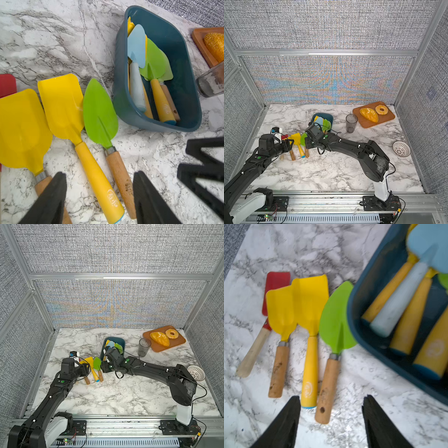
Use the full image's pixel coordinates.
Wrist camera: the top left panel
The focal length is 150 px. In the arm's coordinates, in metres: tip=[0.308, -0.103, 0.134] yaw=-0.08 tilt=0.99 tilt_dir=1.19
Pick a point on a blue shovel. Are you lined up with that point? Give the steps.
Blue shovel: pixel (137, 44)
Going straight down, the gripper lands at: (59, 174)
Gap right in the picture ≈ 0.133 m
Gap up in the picture ≈ 0.231 m
Picture right, in the arm's axes = (cos(yaw), sin(yaw)) = (cos(-0.08), sin(-0.08)) = (0.997, -0.080)
Picture up, in the arm's axes = (-sin(yaw), cos(yaw)) = (0.080, 0.997)
Move = gap right × picture right + gap up × picture up = 0.133 × (0.997, -0.080) + 0.231 × (0.080, 0.997) = (0.151, 0.220) m
Target = tip + move = (0.308, -0.103) + (0.151, 0.220) = (0.459, 0.117) m
Distance to move = √(0.151² + 0.220²) = 0.267 m
Lined up (within 0.02 m)? 0.267 ≥ 0.02, so no
